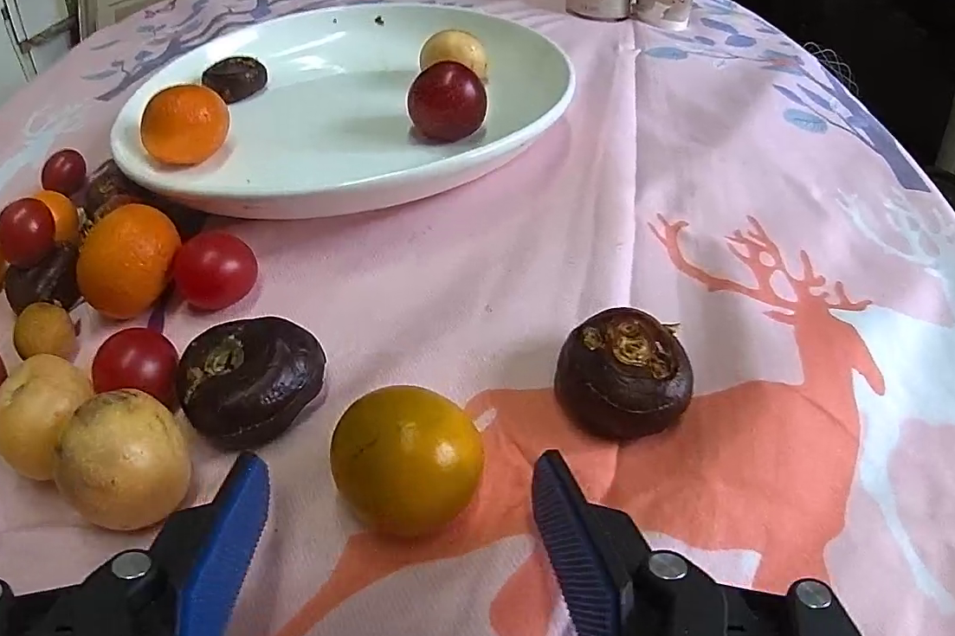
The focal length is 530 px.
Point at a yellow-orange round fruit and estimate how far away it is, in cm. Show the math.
Location: (406, 460)
Edges: (351, 405), (459, 513)
Size in the image = sqrt((459 - 351)^2 + (513 - 405)^2) = 153 px
True size ≈ 3.7 cm
Depth = focal length * true size / size in the image = 530 * 3.7 / 153 = 12.8 cm
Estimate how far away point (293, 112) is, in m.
0.29
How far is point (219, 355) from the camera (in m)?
0.16
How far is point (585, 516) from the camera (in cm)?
8.8
